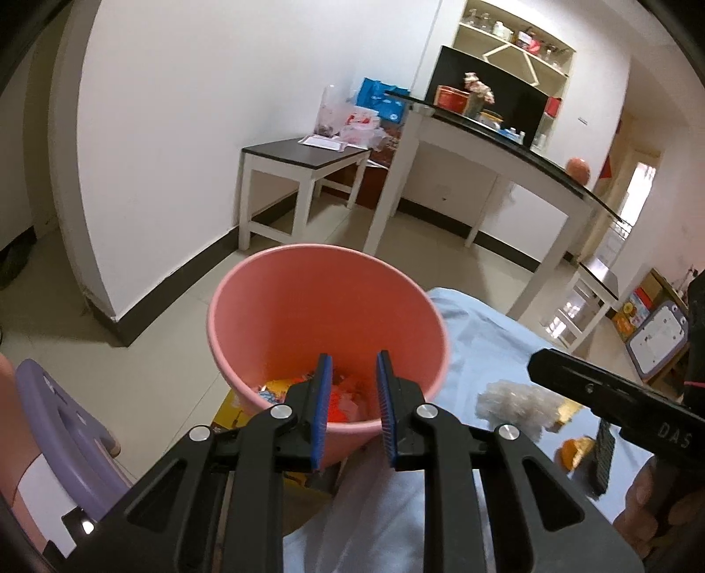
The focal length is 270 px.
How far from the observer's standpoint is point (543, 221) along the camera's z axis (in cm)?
167.3

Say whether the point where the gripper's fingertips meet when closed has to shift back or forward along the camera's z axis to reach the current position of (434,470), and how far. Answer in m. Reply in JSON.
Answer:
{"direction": "back", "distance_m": 0.074}

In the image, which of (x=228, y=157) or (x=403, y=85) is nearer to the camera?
(x=228, y=157)

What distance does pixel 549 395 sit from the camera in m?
0.21

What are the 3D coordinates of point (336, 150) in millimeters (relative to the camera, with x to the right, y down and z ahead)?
(-78, -639, 1126)

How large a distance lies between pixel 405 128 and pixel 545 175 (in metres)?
0.43

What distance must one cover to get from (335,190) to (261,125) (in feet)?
3.21

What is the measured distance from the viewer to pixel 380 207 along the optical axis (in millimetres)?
815

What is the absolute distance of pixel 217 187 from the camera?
820 mm

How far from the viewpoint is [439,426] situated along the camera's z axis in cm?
7.1

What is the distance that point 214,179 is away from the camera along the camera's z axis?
0.78 meters

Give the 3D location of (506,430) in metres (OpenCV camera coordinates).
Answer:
(0.046, 0.042, 0.064)

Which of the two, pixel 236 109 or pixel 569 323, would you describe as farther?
pixel 569 323

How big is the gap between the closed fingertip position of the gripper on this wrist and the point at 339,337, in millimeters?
226

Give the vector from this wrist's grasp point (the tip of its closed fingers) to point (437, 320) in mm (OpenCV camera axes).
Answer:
(86, -4, 137)

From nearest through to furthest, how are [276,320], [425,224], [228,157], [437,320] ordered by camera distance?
[437,320], [276,320], [228,157], [425,224]

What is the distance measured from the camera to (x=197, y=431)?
0.218ft

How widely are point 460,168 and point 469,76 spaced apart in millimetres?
745

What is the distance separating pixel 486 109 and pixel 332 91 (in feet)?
2.93

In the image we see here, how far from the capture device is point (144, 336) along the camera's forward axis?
66.3 centimetres

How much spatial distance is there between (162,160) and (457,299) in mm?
762

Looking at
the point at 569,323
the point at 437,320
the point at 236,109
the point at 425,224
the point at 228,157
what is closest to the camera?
the point at 437,320

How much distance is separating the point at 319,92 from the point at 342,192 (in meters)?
0.78

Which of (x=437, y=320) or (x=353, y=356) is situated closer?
(x=437, y=320)

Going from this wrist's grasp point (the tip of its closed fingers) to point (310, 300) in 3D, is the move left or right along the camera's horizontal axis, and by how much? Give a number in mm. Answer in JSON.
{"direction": "left", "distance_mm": 53}

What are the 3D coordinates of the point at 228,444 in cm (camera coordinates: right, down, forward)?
(-3.9, 4.8, 6.8)

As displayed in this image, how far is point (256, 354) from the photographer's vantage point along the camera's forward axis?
0.31 metres
